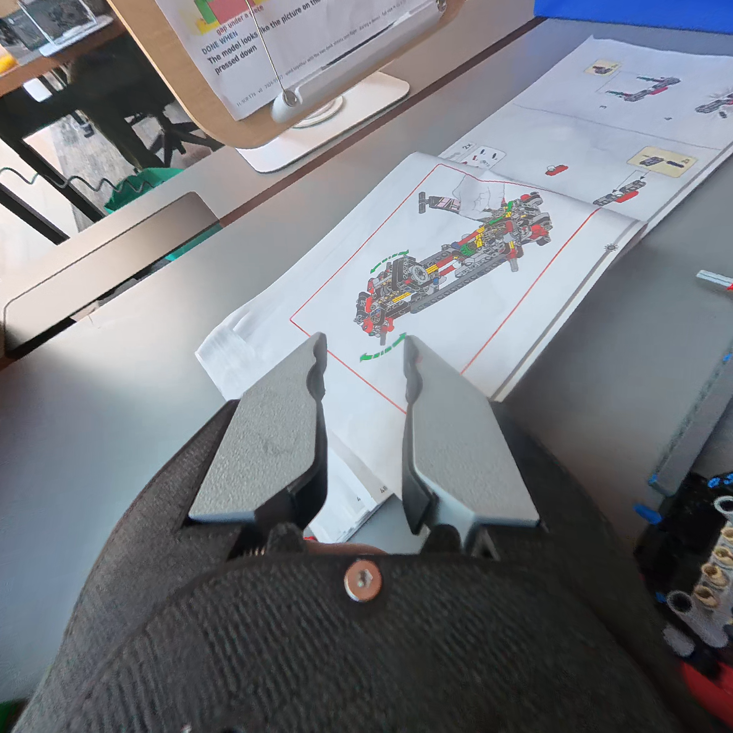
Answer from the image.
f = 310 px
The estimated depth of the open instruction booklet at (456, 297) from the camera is 20.4 centimetres.
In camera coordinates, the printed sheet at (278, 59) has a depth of 26.6 centimetres.
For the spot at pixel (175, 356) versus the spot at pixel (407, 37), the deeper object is the spot at pixel (407, 37).
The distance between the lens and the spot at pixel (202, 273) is 30.3 centimetres.
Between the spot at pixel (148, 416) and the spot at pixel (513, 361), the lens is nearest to the spot at pixel (513, 361).
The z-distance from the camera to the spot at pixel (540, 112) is 29.9 centimetres.
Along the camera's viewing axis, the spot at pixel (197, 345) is 25.9 centimetres out.
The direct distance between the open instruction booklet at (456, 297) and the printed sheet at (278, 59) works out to 26.7 centimetres.
